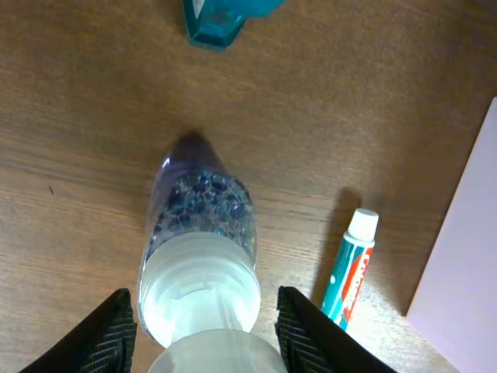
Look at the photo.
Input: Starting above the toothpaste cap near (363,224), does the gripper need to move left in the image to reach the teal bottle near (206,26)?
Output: yes
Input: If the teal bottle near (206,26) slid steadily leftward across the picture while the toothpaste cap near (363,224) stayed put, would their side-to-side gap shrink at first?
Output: no
